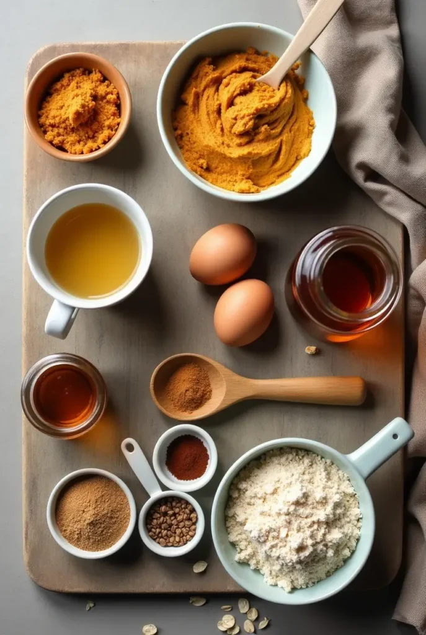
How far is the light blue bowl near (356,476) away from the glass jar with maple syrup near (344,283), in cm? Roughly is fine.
about 16 cm
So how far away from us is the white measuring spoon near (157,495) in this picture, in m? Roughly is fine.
about 0.78 m
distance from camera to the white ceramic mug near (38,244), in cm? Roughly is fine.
about 75 cm
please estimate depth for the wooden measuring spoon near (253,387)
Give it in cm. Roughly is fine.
about 78 cm
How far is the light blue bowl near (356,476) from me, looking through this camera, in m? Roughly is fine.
about 0.73 m
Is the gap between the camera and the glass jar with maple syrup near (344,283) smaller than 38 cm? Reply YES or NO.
NO
